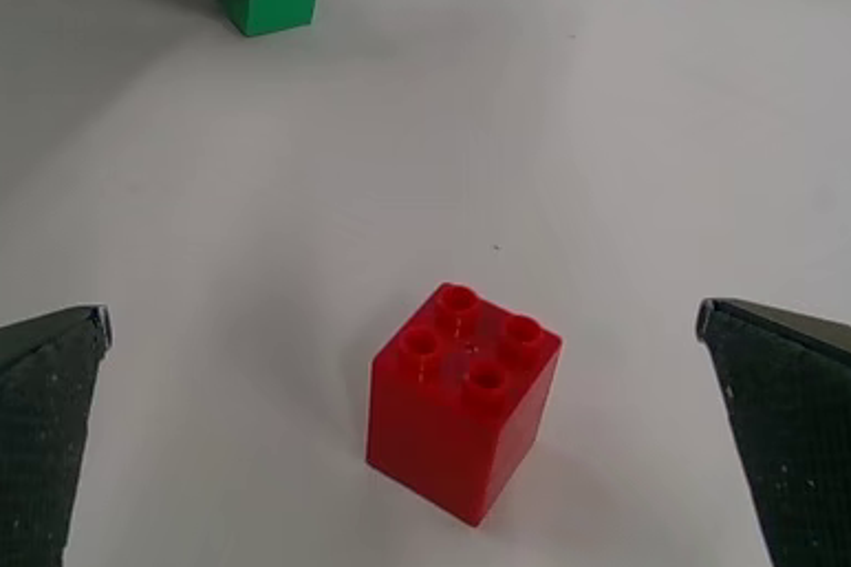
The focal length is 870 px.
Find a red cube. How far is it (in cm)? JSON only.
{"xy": [461, 400], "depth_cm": 17.8}
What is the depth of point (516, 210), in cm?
28.1
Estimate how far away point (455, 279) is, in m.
0.26
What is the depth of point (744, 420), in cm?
9.4
